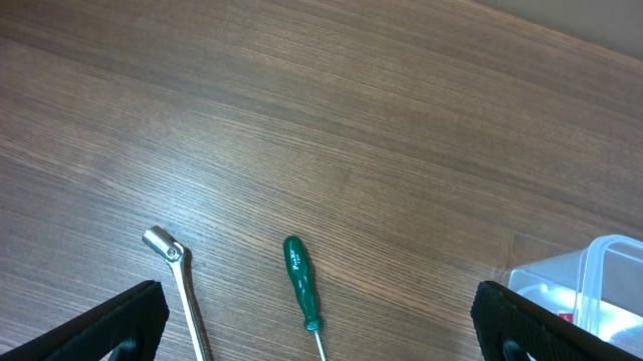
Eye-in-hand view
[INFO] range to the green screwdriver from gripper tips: 17 cm
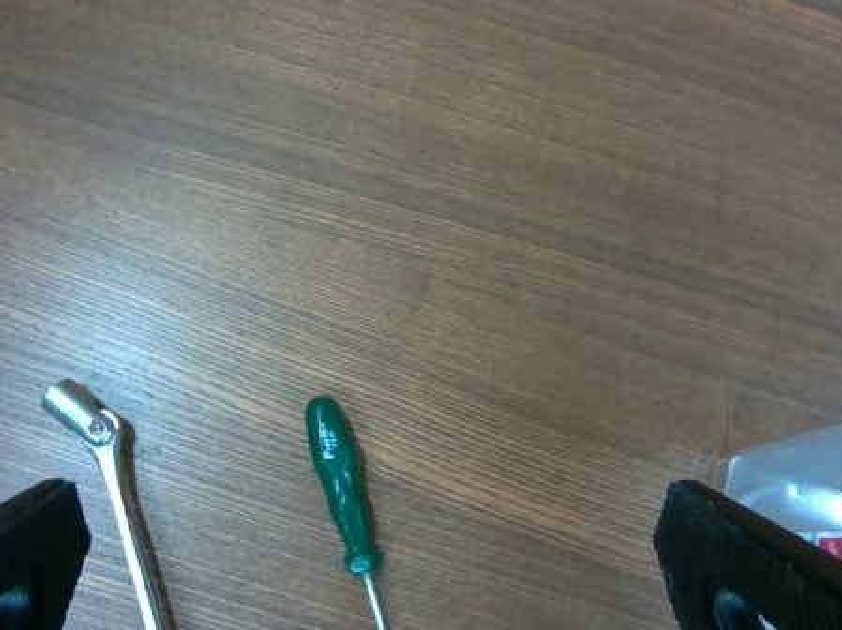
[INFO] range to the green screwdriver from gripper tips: 17 cm
